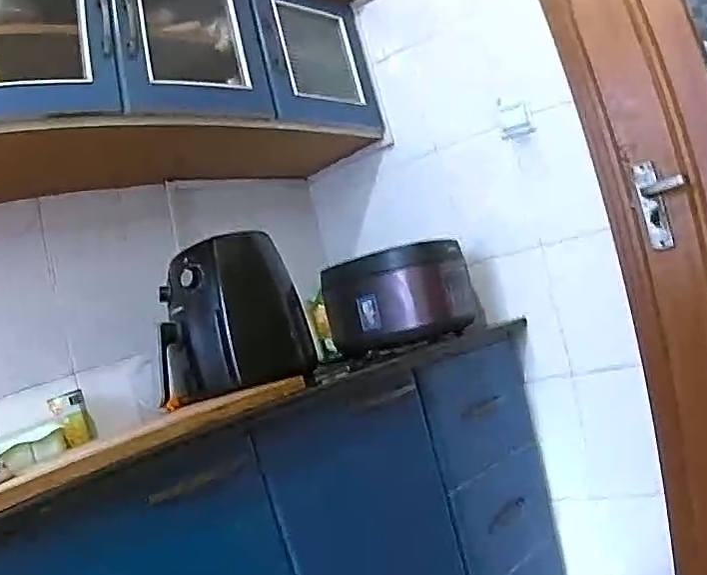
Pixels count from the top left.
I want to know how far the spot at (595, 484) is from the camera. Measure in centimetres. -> about 128.0 centimetres
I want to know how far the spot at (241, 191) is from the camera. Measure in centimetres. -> about 155.9 centimetres
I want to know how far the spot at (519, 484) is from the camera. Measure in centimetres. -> about 126.0 centimetres
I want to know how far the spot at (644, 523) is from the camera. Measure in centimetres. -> about 120.7 centimetres
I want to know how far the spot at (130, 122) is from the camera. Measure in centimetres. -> about 102.0 centimetres
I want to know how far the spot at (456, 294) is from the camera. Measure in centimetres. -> about 124.6 centimetres
